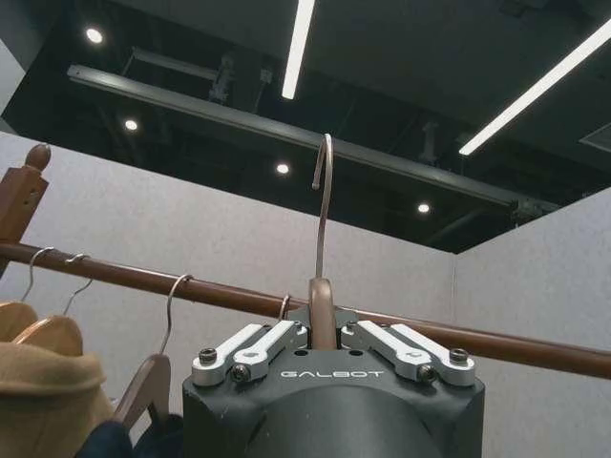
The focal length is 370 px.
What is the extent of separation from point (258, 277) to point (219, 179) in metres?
2.730

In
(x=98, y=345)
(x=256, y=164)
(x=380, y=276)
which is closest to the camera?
(x=98, y=345)

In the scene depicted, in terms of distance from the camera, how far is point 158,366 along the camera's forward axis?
1.186ft

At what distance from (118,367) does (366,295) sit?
66.9cm

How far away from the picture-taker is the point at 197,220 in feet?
3.427

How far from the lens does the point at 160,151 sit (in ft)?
11.384

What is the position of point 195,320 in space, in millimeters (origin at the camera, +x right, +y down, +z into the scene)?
(-285, 241, 1002)

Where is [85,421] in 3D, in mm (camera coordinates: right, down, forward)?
(-207, 183, 354)

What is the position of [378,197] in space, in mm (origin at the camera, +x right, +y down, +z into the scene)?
(781, -331, 3781)

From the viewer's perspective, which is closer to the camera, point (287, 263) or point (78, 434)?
point (78, 434)

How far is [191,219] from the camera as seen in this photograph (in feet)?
3.423

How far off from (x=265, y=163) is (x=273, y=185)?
22.3 centimetres

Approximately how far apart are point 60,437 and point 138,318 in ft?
2.096

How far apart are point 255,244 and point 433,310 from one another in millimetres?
564

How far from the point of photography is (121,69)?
9.861 ft

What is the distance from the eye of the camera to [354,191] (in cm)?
366.7

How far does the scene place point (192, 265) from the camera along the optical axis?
101.2 centimetres

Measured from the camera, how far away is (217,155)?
3.542 metres

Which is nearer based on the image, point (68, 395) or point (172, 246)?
point (68, 395)

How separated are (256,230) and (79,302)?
0.486 metres

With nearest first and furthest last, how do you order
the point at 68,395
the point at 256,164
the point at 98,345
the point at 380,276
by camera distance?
1. the point at 68,395
2. the point at 98,345
3. the point at 380,276
4. the point at 256,164

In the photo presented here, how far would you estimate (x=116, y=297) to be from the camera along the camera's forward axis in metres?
0.948
